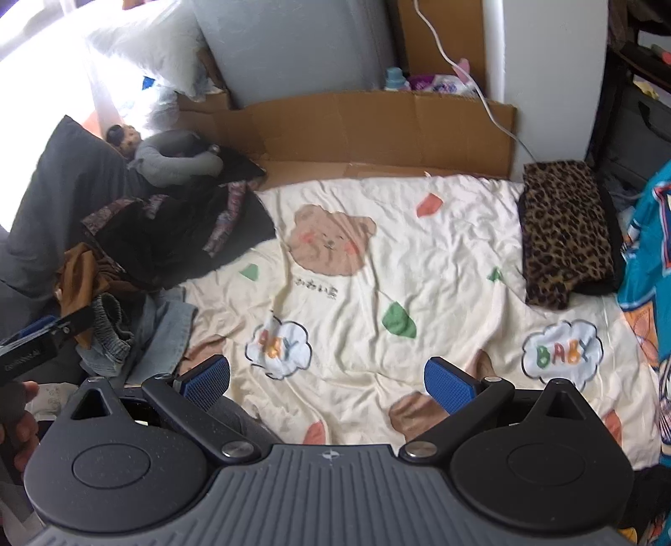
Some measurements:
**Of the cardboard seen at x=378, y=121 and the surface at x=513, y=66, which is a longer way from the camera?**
Looks like the cardboard seen at x=378, y=121.

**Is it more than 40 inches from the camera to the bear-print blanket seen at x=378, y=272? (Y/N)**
N.

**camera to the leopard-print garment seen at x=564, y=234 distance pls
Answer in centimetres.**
Depth: 46.5 centimetres.

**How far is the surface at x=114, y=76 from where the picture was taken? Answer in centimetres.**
Estimated at 65.7 centimetres.

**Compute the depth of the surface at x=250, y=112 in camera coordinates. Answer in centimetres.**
Maybe 81.8 centimetres.

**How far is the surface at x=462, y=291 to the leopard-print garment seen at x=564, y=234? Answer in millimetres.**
About 236 millimetres.

